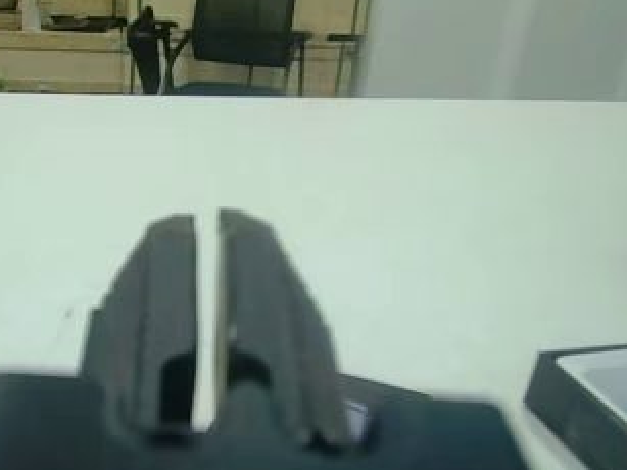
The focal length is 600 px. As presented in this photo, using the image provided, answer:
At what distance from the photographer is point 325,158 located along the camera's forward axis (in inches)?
18.38

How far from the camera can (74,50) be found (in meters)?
2.111

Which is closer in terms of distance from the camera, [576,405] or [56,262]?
[576,405]

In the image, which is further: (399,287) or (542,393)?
(399,287)

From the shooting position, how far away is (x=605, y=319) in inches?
10.86

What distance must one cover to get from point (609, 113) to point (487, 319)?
0.518m

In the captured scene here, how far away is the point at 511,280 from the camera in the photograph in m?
0.301

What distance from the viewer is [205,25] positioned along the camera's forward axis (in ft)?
6.993

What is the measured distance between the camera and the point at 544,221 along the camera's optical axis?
14.91 inches

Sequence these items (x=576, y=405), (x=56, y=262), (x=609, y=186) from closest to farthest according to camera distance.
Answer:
1. (x=576, y=405)
2. (x=56, y=262)
3. (x=609, y=186)

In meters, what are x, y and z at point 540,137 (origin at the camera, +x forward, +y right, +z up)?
(0.575, 0.192, 0.083)

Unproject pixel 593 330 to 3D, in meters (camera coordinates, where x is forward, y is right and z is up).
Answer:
(0.266, 0.111, -0.039)

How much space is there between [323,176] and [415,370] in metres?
0.223

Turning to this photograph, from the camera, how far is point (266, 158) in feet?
1.493

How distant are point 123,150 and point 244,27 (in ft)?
6.039

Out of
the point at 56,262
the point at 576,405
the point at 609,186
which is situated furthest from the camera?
the point at 609,186

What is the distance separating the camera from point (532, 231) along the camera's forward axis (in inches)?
14.24

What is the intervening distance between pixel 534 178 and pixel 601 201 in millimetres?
49

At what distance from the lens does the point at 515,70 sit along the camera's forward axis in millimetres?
2699

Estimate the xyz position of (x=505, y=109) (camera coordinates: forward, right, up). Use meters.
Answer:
(0.679, 0.193, 0.128)

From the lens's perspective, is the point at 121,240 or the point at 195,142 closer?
the point at 121,240

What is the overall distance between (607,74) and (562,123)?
7.764 ft

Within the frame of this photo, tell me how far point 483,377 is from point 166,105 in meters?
0.473
